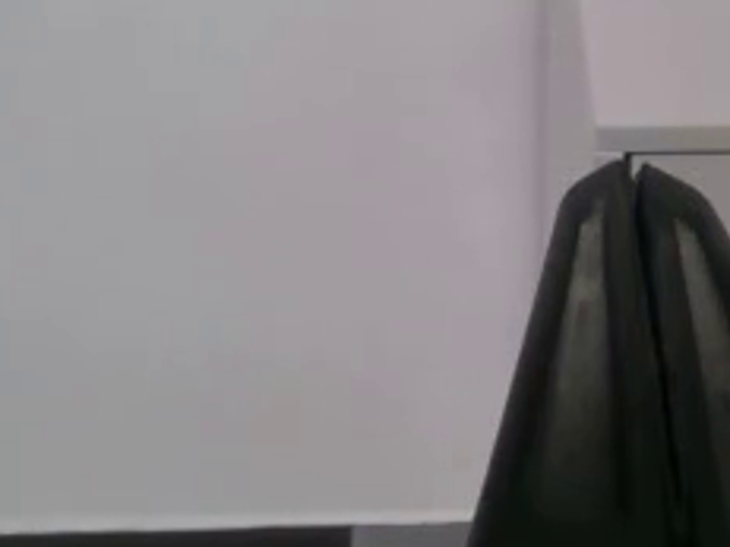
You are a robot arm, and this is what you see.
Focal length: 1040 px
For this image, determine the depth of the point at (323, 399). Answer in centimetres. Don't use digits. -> Ninety-three centimetres.
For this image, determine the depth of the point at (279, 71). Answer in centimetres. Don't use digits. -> Sixty-eight centimetres.
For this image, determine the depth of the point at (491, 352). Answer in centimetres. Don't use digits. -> Eighty-five centimetres.
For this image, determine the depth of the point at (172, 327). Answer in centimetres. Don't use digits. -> Eighty-seven centimetres.
